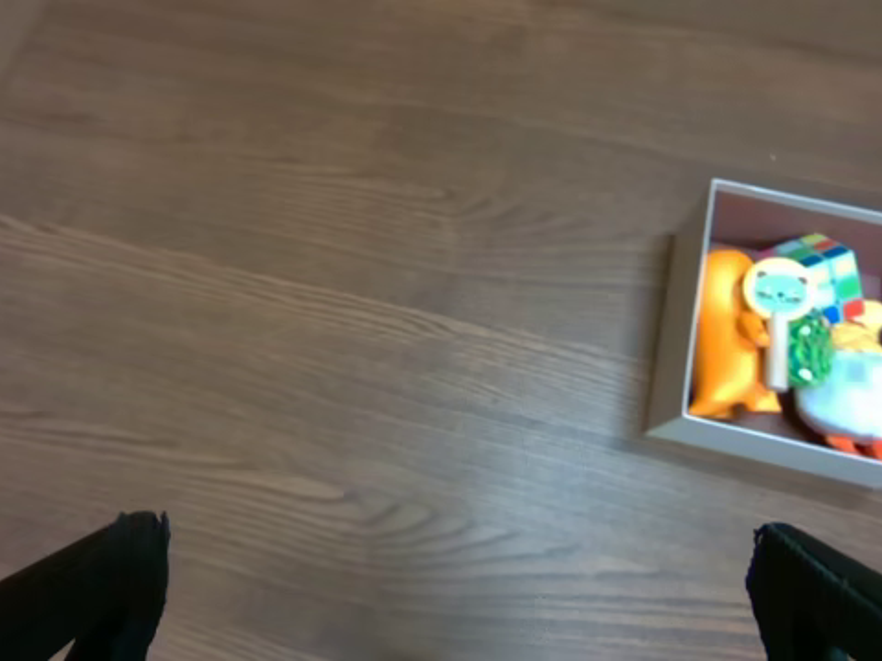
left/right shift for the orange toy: Right 20.4 centimetres.
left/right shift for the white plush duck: Right 28.6 centimetres.
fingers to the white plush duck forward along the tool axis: 29.1 centimetres.
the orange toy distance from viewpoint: 45.2 centimetres.
